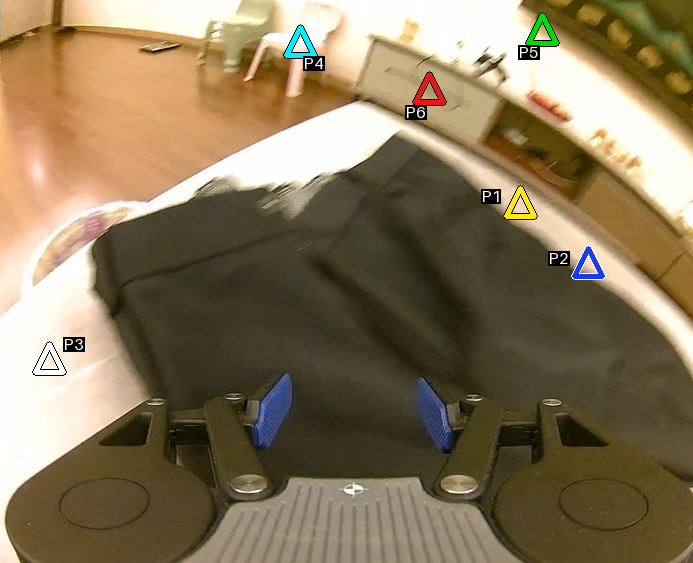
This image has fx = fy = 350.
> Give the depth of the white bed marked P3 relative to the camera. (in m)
0.149
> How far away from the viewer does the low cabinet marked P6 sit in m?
1.281
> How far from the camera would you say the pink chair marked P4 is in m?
1.457
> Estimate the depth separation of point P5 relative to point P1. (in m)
0.710
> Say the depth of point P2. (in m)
0.361
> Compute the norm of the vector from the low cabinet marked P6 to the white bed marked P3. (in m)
1.500
